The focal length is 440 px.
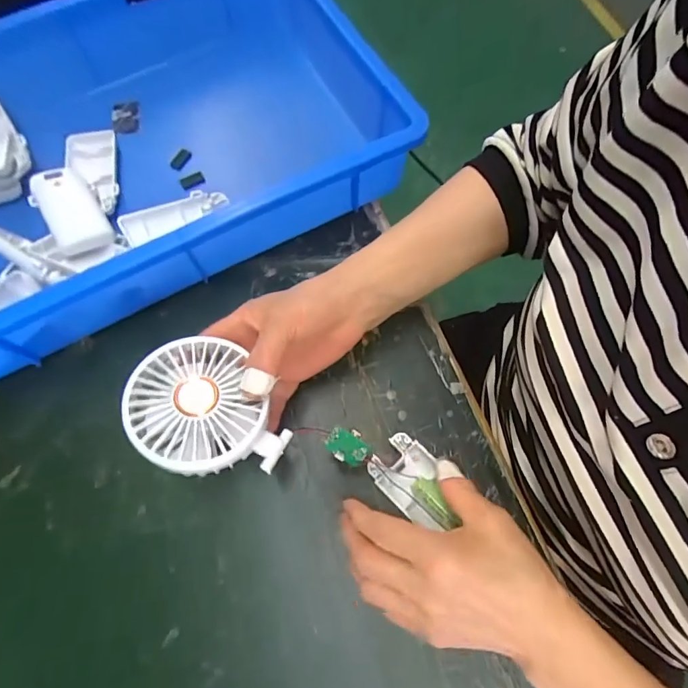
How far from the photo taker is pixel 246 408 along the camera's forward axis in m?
0.279

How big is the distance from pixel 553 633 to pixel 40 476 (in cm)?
36.8

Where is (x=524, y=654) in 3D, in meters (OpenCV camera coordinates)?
(0.098, 0.168, 0.229)

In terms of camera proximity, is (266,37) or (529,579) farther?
(266,37)

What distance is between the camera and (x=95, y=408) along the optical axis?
14.38 inches

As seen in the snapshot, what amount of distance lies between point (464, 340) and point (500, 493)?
0.230 meters

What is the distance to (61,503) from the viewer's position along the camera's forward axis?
1.099ft

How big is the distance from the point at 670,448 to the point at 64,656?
39.1 centimetres

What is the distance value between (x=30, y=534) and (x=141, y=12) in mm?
475

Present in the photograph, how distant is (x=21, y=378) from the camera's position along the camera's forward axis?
1.215ft

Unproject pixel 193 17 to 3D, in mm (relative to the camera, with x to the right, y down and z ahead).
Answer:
(-150, -325, 465)

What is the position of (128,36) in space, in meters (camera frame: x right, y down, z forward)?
(-0.210, -0.301, 0.457)

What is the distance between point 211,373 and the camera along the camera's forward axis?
0.934ft

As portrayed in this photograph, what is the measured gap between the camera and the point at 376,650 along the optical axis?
11.60 inches

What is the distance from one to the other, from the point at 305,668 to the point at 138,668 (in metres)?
0.113

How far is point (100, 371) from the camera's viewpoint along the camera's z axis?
0.376 metres

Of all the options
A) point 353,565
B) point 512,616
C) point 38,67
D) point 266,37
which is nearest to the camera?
point 512,616

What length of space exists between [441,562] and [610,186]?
214mm

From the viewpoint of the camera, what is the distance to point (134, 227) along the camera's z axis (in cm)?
39.4

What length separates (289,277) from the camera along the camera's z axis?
1.321ft

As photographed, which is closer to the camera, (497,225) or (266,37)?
(497,225)

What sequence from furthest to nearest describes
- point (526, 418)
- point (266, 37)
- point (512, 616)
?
point (266, 37) → point (526, 418) → point (512, 616)
